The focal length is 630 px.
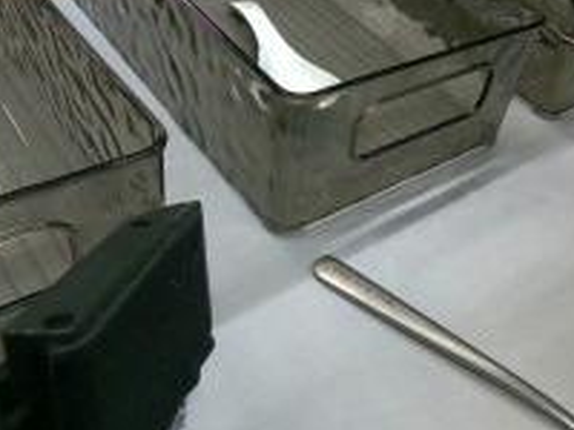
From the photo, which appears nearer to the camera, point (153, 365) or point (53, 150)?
point (153, 365)

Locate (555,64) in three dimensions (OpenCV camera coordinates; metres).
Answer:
(0.154, -0.087, 0.336)

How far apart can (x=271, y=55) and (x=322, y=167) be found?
0.383 ft

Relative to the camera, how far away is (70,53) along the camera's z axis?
0.26 meters

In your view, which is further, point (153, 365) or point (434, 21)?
point (434, 21)

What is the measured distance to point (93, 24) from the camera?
385 millimetres

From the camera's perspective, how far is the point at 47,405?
71 millimetres

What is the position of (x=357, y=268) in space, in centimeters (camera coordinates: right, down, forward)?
(3.1, 2.3, 27.0)

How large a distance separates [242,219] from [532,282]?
0.439 ft

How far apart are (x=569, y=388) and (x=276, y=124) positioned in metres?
0.15

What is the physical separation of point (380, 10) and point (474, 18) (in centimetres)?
8.0

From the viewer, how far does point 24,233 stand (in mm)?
193

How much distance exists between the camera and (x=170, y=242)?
8.9 centimetres

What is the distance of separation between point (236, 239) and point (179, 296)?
18.7 centimetres

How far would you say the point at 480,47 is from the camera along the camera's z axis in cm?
26.3

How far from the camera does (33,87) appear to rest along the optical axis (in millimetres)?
333

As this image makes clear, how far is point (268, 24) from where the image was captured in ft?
1.22

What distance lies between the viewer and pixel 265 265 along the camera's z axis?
0.880 feet

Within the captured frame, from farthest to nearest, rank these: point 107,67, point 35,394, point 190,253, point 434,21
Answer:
1. point 434,21
2. point 107,67
3. point 190,253
4. point 35,394

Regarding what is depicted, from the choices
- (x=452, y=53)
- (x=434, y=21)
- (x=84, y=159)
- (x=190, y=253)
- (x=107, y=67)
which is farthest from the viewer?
(x=434, y=21)

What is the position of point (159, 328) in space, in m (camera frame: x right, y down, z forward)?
(-0.016, 0.015, 0.085)

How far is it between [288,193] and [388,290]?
5.9 cm

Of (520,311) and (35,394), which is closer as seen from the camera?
(35,394)
